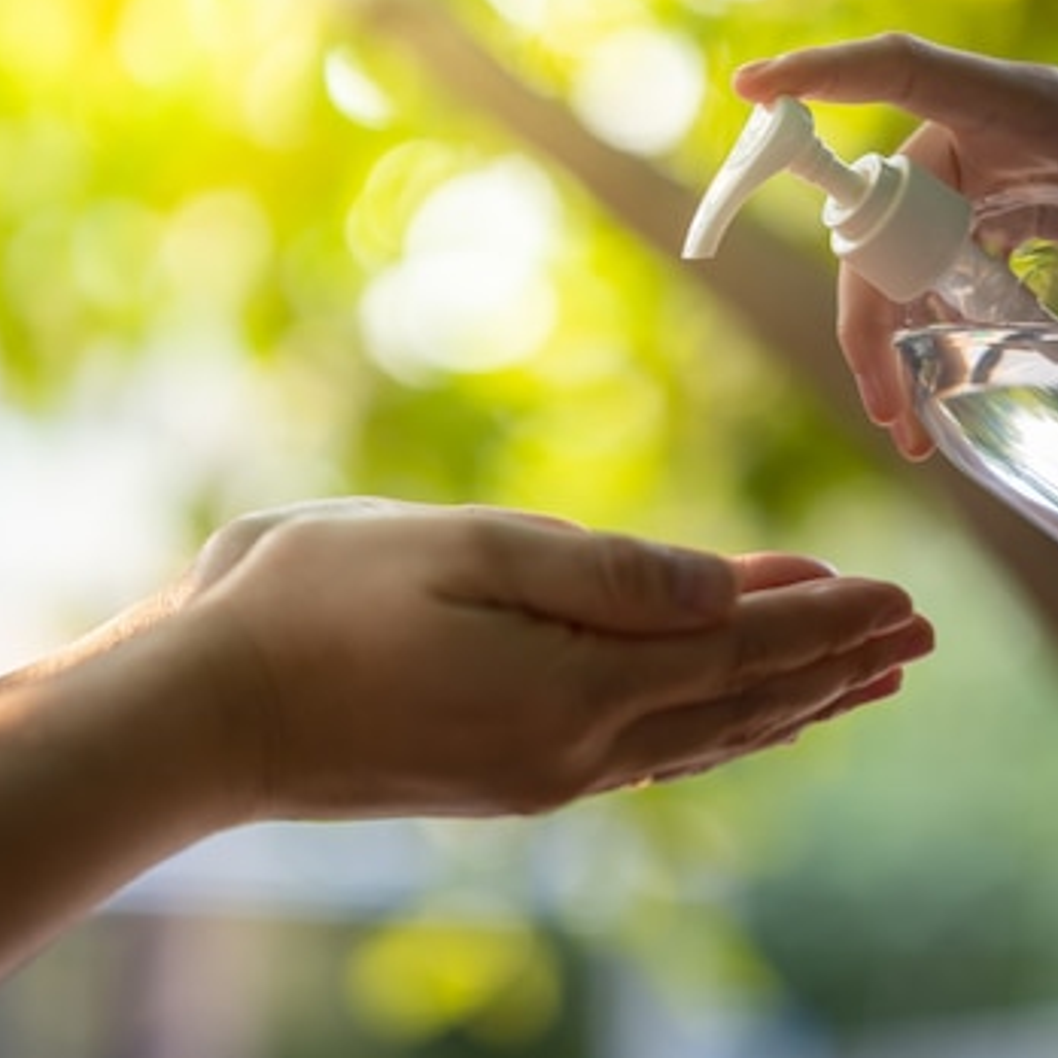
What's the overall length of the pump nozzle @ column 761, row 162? Roughly 3.7 centimeters.
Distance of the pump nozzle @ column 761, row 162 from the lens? It's about 76.0 centimeters away.
